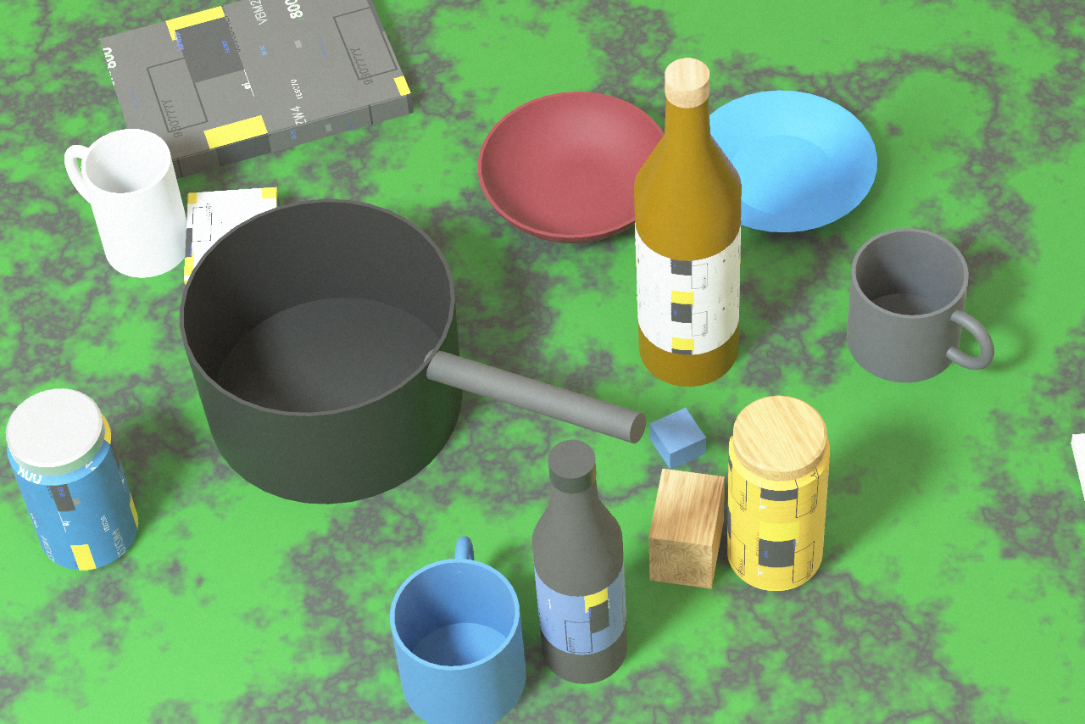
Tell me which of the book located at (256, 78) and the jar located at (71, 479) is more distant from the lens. book
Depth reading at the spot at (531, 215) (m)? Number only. 2.0
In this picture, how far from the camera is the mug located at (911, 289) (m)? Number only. 2.0
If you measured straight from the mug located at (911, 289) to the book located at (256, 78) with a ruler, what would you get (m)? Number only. 0.6
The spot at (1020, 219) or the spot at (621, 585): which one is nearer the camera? spot at (621, 585)
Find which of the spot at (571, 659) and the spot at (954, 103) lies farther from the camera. spot at (954, 103)
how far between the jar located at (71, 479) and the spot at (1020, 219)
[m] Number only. 0.8
